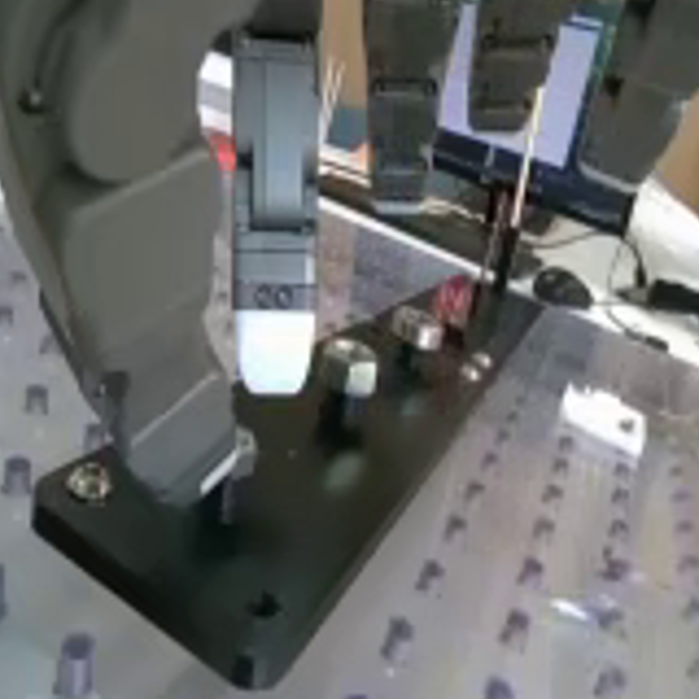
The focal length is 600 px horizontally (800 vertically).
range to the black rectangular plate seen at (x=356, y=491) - 17.2 centimetres
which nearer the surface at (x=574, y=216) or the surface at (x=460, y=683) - the surface at (x=460, y=683)
